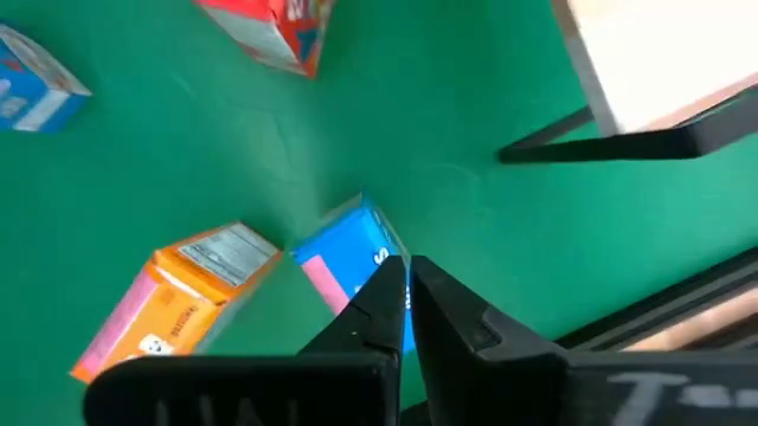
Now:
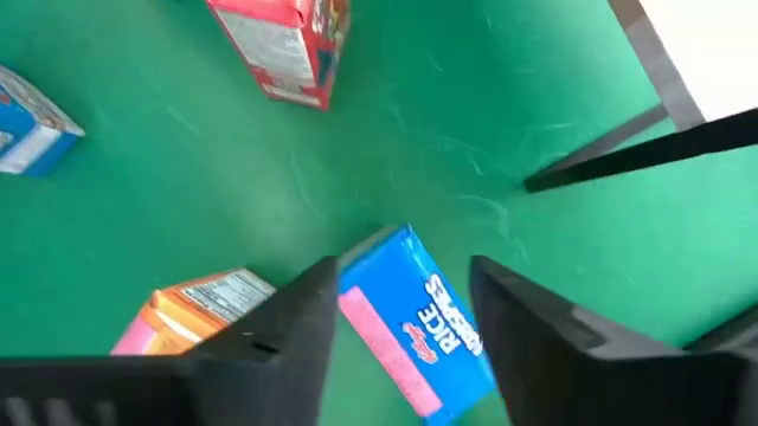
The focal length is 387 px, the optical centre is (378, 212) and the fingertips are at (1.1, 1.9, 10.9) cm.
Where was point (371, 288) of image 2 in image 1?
[331, 256]
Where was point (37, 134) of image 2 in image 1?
[47, 96]
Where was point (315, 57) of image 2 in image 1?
[295, 40]
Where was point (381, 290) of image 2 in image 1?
[339, 259]
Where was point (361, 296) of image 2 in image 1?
[322, 263]
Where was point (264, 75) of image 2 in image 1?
[252, 50]
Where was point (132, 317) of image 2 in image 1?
[137, 271]
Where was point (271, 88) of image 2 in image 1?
[260, 59]
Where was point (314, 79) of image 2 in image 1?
[297, 58]
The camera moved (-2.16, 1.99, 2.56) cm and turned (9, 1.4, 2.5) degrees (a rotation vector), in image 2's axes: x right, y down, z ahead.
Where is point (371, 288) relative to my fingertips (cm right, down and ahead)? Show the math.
Match in image 1: (331, 256)
Lens distortion: small
Corrected for the turn = (331, 256) rotated by (-9, -1.4, -2.5) degrees = (323, 322)
Disparity in x = 323 − 371 = -48 px
Pixels from centre = 323 − 378 = -55 px
Depth = (focal length × move right − pixels from centre × move ahead) ÷ disparity = (387 × (-2.16) − (-55) × 2.56) ÷ (-48) = (-835.92 − (-140.8)) ÷ (-48) = -695.12 ÷ (-48) = 14.5 cm
Right of the camera = (x − centre x) × depth ÷ focal length = (371 − 378) × 14.5 ÷ 387 = -0.3 cm
Down from the camera = (y − centre y) × depth ÷ focal length = (288 − 212) × 14.5 ÷ 387 = 2.8 cm
Offset = (right, down, depth) − fingertips = (-0.3, 2.8, 14.5) − (1.1, 1.9, 10.9) = (-1.4, 0.9, 3.6) cm
Is that point where the fingertips would close? no
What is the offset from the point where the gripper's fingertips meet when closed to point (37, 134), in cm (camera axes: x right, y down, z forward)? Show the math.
Match in image 1: (47, 96)
Lens distortion: small
Corrected for the turn = (47, 96) rotated by (-9, -1.4, -2.5) degrees = (38, 172)
Disparity in y = 172 − 134 = 38 px
Pixels from centre = 172 − 212 = -40 px
Depth = (focal length × move down − pixels from centre × move ahead) ÷ disparity = (387 × 1.99 − (-40) × 2.56) ÷ 38 = (770.13 − (-102.4)) ÷ 38 = 872.53 ÷ 38 = 23.0 cm
Right of the camera ≈ -20.6 cm
Down from the camera ≈ -4.7 cm
Offset = (right, down, depth) − fingertips = (-20.6, -4.7, 23.0) − (1.1, 1.9, 10.9) = (-21.7, -6.6, 12.1) cm
Is that point where the fingertips would close? no
